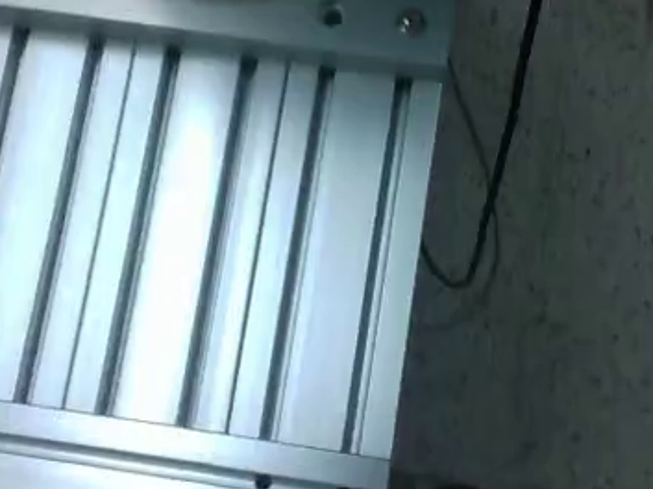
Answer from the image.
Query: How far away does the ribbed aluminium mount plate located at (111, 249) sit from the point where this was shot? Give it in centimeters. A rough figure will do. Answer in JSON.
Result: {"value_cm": 42}
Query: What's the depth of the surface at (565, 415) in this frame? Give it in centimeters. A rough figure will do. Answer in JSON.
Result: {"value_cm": 114}
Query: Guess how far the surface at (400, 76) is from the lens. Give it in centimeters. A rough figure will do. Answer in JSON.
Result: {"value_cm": 42}
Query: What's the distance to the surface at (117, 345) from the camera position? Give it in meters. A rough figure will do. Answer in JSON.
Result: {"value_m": 0.41}
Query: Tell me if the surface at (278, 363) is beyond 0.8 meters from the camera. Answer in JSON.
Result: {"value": false}
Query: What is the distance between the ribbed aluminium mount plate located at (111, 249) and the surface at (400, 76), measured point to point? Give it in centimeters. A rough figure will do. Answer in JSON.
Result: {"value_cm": 12}
